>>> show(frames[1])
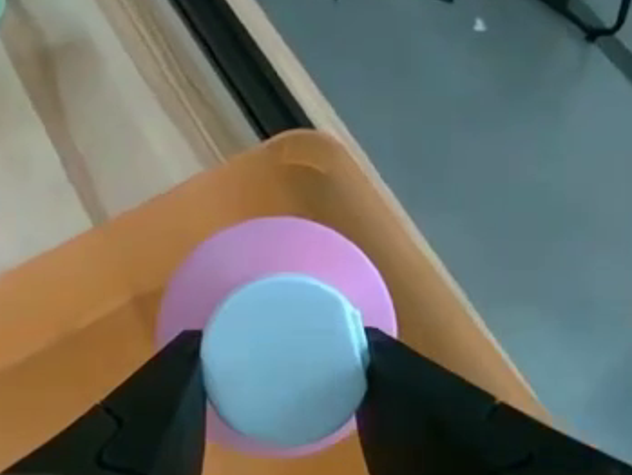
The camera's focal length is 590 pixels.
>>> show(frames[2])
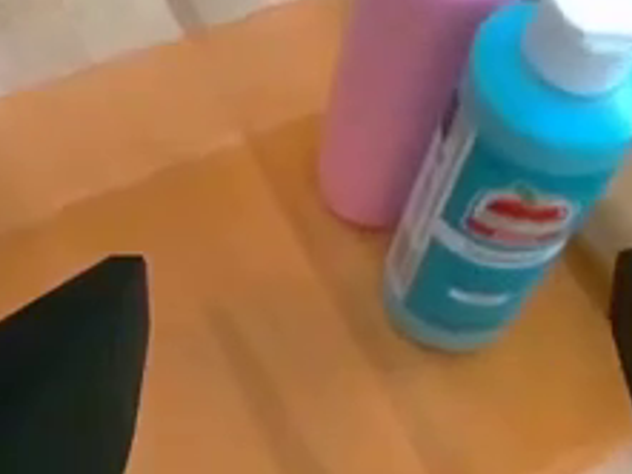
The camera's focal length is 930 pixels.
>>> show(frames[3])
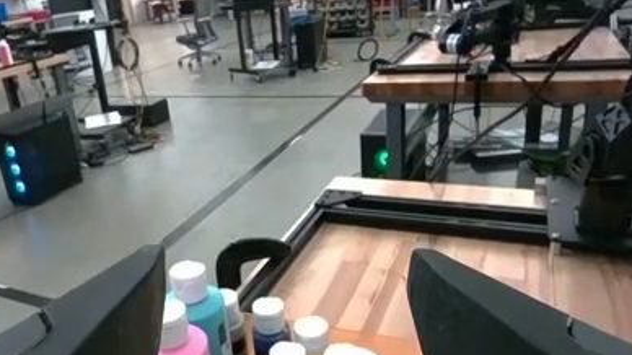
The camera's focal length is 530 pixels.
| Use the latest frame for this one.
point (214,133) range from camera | 408.3 centimetres |
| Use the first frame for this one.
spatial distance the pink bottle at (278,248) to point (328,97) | 131.5 centimetres |
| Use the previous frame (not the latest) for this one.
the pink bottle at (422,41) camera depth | 26.2 centimetres |
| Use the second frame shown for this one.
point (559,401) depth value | 33.9 centimetres |
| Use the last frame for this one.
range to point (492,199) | 84.0 centimetres |
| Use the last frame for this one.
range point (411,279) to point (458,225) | 66.7 centimetres |
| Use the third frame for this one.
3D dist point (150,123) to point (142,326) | 428.9 centimetres |
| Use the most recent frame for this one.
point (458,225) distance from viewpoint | 75.3 centimetres |
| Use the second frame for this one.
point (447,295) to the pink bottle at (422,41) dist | 8.6 centimetres |
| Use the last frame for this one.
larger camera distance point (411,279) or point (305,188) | point (305,188) |
